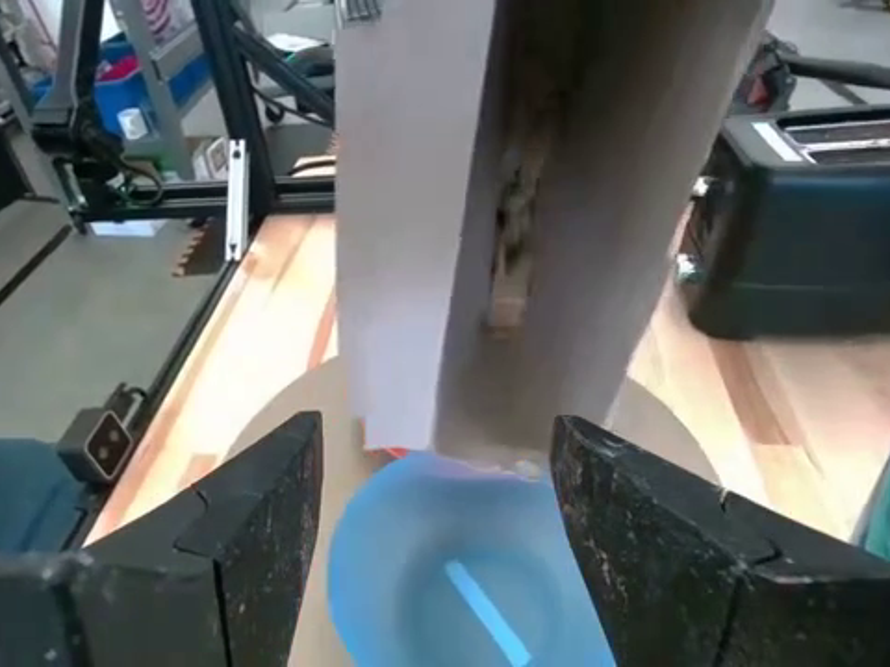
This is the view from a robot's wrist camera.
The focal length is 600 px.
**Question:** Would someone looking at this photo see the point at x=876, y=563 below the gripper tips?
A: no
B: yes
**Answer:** B: yes

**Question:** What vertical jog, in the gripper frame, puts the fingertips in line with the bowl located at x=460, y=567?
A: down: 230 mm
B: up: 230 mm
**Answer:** A: down: 230 mm

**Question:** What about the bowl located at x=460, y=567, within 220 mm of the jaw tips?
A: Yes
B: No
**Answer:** B: No

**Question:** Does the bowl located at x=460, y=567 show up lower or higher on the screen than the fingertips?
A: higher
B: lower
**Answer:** B: lower

